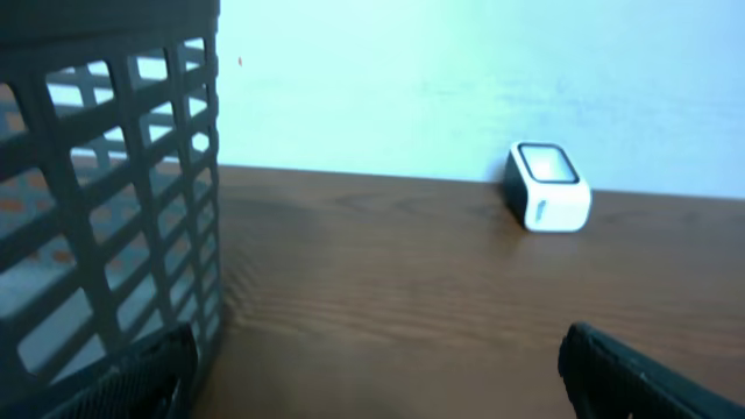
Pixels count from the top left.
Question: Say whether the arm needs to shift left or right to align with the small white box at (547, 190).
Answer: Right.

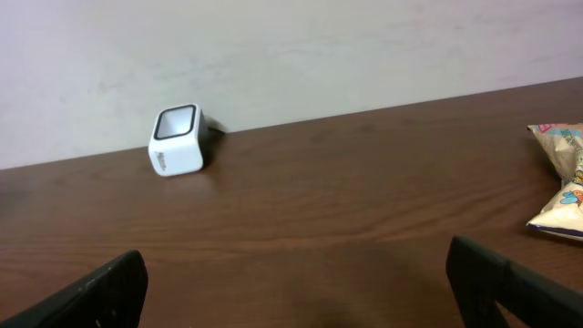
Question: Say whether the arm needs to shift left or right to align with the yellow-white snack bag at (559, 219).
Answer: Right.

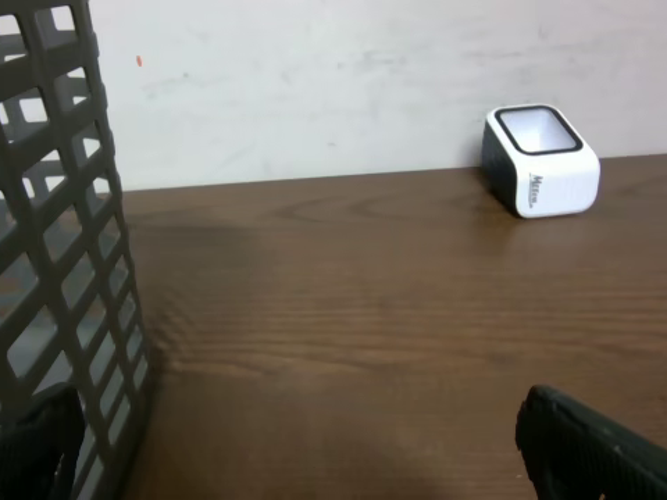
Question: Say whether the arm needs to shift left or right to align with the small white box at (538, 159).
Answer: Right.

